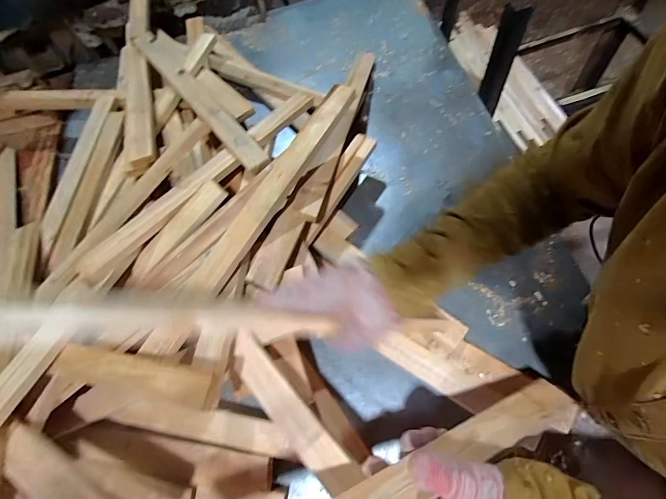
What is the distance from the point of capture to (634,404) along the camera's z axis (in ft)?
0.755

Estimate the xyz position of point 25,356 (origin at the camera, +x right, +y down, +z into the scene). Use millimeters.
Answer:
(-380, 132, 416)

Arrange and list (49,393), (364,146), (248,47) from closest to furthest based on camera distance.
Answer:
(49,393) < (364,146) < (248,47)

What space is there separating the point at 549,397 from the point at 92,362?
54.3 cm

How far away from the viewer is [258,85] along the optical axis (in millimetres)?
742

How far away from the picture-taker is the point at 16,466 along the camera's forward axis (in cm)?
36.1

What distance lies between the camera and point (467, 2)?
183.6 centimetres

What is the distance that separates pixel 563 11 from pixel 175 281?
7.397ft

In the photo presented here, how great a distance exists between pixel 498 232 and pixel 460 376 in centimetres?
23.9

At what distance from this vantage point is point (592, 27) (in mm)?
1055

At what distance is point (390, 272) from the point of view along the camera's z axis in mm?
316

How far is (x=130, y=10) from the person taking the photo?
2.703 ft

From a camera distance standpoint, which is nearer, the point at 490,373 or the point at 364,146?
the point at 490,373

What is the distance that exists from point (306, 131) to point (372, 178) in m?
0.192

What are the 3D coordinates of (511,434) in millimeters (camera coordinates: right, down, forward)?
(183, 189, 345)

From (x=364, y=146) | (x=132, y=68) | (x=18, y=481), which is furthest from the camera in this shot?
(x=132, y=68)

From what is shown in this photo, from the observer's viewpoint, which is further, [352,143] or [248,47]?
[248,47]

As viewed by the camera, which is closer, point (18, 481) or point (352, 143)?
point (18, 481)

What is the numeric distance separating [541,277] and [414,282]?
1.050 ft

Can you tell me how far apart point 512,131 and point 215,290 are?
844 millimetres

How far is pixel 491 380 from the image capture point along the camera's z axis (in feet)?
1.509

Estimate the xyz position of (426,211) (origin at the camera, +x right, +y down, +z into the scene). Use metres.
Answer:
(0.166, -0.067, 0.595)

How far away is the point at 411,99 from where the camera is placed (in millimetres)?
704
